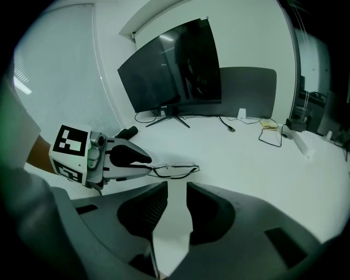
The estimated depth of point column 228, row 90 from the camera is 33.2 centimetres.
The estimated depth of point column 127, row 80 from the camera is 45.9 centimetres.
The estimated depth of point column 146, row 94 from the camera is 47.5 centimetres.
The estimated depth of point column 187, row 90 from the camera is 35.9 centimetres.
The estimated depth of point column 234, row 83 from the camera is 29.5 centimetres.
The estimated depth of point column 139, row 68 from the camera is 36.8 centimetres.
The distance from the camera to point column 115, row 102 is 65.3 centimetres.
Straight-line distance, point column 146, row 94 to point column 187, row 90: 27.8 centimetres.
